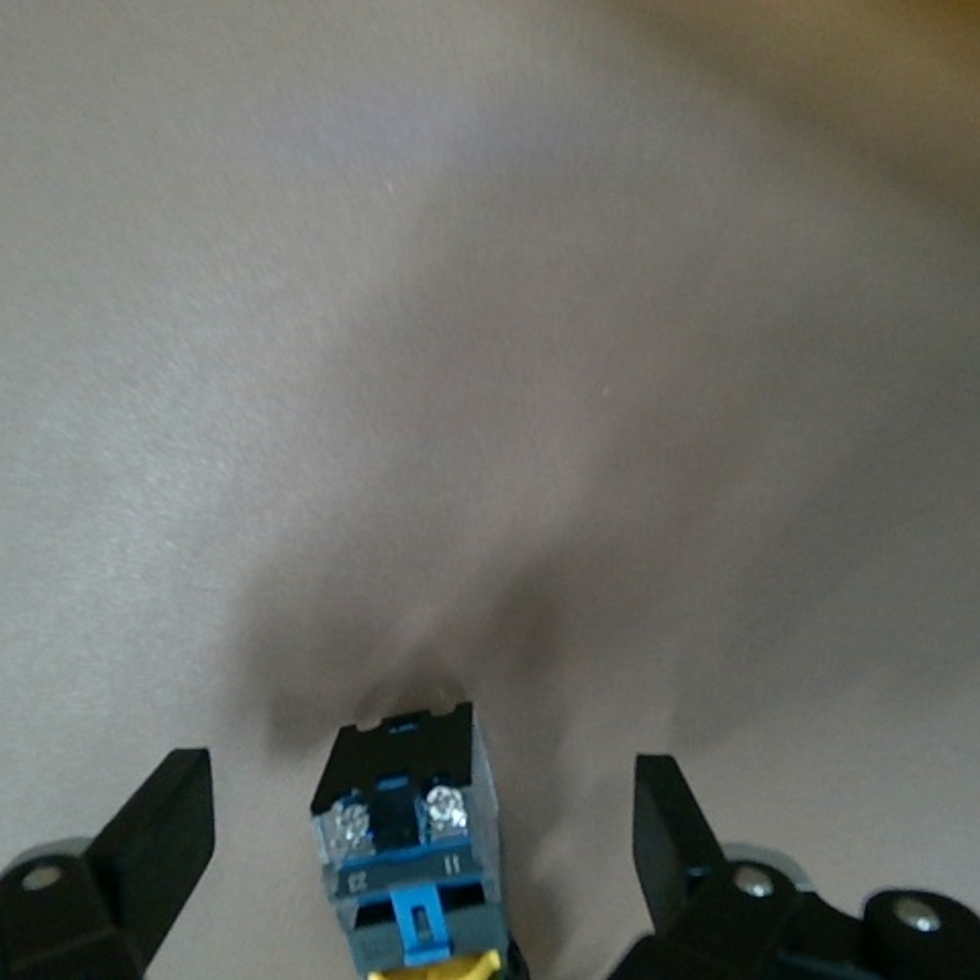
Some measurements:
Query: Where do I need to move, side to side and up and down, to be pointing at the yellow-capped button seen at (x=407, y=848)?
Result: 0.1 inches left, 0.0 inches down
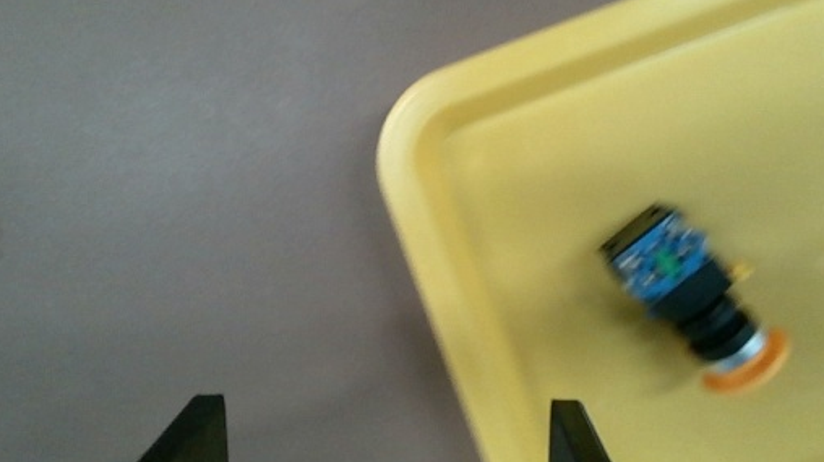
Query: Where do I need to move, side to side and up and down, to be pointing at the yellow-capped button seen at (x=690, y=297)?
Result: 4.4 inches right, 0.4 inches up
